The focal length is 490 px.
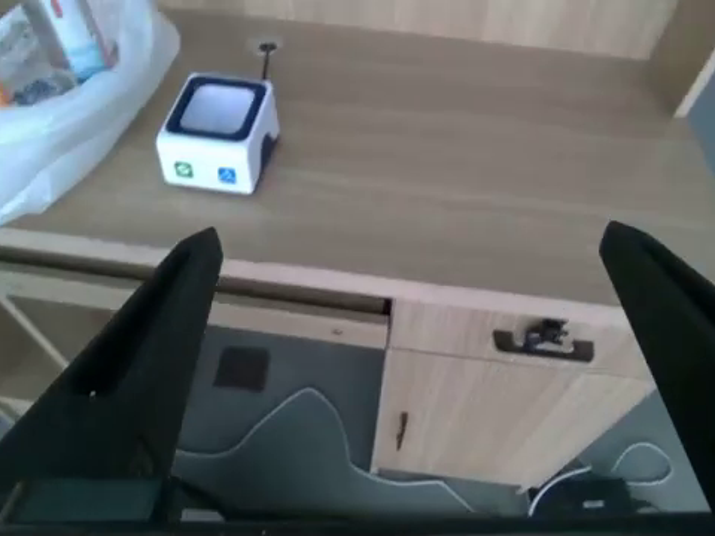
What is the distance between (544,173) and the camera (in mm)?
547

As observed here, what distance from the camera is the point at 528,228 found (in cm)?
49.4

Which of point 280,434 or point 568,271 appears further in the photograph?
point 280,434

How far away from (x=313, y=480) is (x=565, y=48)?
0.895 meters

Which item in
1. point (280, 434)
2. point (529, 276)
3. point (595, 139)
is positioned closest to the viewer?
point (529, 276)

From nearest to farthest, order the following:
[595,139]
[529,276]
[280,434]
[529,276]
[595,139]
[280,434]

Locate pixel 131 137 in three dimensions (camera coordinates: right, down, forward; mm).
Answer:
(-258, -150, 557)

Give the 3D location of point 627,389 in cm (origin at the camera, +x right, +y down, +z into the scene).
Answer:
(33.0, 14.8, 57.9)

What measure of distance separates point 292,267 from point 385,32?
1.530 feet

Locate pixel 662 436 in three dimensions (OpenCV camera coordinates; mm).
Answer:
(694, 386, 1076)

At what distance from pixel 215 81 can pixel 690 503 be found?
48.08 inches

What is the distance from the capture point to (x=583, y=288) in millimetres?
451

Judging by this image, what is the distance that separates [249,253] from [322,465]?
67.7cm

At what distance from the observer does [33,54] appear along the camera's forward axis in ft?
1.987

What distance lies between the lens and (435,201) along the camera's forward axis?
1.681 ft

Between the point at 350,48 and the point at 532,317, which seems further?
the point at 350,48

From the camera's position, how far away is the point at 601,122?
0.609m

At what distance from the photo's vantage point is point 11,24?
0.592m

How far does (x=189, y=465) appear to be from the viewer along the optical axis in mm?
994

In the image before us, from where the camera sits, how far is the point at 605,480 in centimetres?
101.6

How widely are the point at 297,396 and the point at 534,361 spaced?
0.648 metres

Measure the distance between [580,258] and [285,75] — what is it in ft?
1.451

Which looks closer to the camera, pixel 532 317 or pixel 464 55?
pixel 532 317
